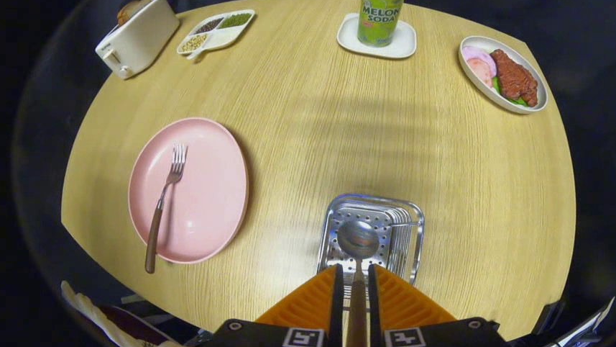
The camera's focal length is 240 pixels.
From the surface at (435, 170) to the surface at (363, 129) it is 4.2 inches.
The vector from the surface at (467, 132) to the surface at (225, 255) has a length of 14.3 inches.
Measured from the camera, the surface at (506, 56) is 10.2 inches away.
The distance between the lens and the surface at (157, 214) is 10.1 inches.
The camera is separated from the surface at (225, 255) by 10.2 inches.
